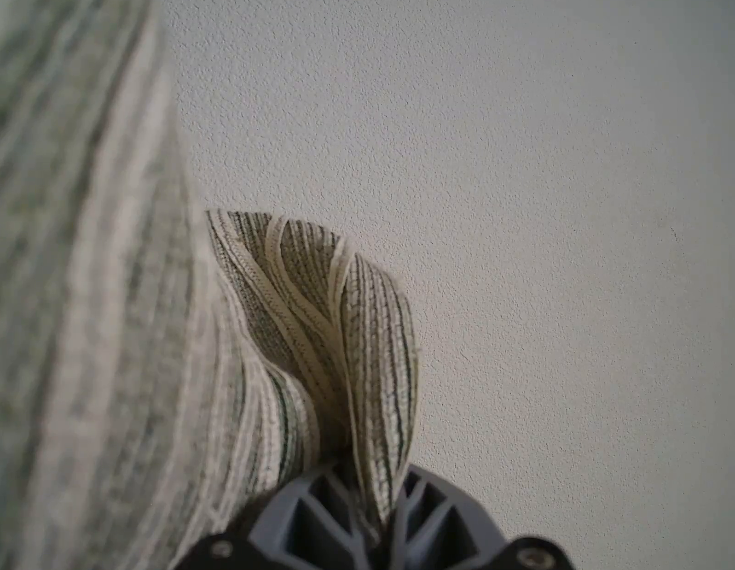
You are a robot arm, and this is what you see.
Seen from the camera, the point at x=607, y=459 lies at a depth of 50.4 centimeters.
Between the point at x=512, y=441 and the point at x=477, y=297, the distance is 15.9 centimeters.
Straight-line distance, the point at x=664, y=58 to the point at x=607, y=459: 54.8 centimeters.
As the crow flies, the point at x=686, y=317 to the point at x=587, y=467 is 26.3 centimeters.
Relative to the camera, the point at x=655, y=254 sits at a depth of 54.7 centimeters.
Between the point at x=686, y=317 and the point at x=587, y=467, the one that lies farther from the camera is the point at x=686, y=317.
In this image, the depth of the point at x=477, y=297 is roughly 43.8 centimeters.
